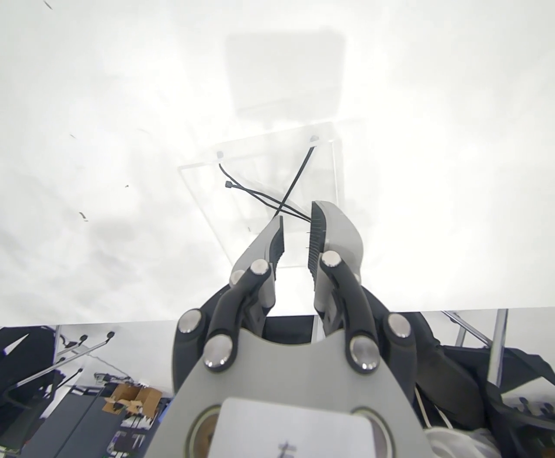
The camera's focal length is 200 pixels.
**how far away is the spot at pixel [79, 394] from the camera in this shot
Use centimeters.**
331.7 centimeters

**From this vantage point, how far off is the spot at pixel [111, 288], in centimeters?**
27.6 centimeters

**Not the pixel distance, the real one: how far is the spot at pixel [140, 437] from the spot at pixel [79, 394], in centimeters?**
130.9 centimeters

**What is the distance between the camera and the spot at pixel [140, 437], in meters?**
3.250 meters

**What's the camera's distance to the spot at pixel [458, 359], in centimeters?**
74.9 centimeters

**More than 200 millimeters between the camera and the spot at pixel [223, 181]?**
nope

